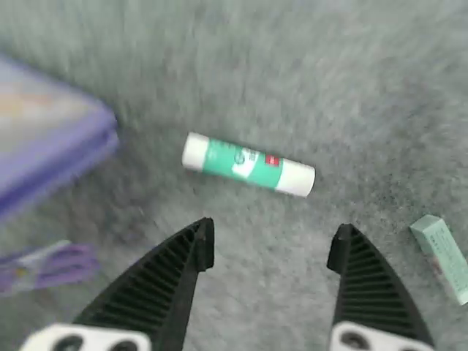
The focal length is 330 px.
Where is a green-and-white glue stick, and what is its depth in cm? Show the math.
Position in the image: (248, 164)
Endpoints: (183, 148), (313, 184)
Span in the image = √((313 − 183)² + (184 − 148)²) = 135 px
Actual span ≈ 8.7 cm
Distance from the camera = focal length × actual span ÷ span in the image = 330 × 8.7 ÷ 135 = 21.3 cm
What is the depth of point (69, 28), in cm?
22.2
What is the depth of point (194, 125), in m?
0.223
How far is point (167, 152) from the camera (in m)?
0.222
